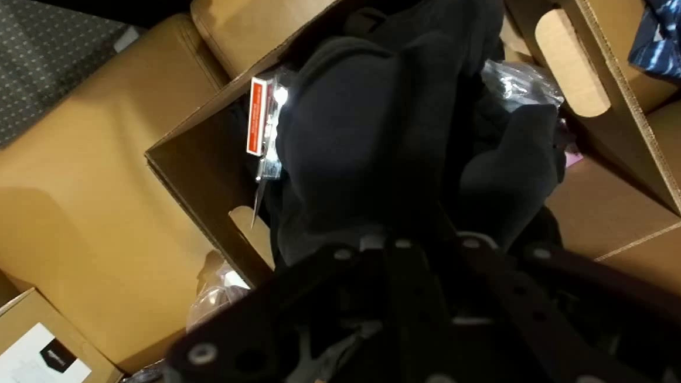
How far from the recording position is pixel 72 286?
2.520 feet

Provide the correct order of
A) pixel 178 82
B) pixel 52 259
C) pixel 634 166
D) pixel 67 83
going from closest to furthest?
pixel 634 166 < pixel 178 82 < pixel 52 259 < pixel 67 83

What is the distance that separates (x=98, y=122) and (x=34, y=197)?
0.608 ft

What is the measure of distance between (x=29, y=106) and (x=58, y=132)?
2.214ft

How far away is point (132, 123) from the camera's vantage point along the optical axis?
0.69 meters

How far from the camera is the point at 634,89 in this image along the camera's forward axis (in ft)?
2.02

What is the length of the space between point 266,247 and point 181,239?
0.28 metres

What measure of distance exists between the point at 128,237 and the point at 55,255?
0.488ft

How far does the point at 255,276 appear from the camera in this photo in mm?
473

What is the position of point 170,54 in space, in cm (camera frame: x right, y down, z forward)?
(-26.6, -21.4, 66.8)

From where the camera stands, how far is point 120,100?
0.68 meters

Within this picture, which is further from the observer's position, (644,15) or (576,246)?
(644,15)

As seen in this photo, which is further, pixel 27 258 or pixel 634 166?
pixel 27 258

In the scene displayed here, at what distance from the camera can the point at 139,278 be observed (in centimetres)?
74.7

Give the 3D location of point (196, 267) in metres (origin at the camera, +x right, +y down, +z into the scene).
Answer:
(-0.245, 0.129, 0.729)

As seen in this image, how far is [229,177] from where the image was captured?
20.49 inches

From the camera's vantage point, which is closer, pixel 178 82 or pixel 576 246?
pixel 576 246

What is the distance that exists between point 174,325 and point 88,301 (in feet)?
0.53

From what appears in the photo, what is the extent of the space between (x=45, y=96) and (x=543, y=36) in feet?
4.31

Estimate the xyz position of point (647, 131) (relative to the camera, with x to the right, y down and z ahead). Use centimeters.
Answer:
(24.1, -4.7, 33.9)

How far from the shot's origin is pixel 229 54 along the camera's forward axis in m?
0.66

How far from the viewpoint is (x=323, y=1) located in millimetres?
604

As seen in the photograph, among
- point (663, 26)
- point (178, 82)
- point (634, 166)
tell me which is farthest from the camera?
point (178, 82)
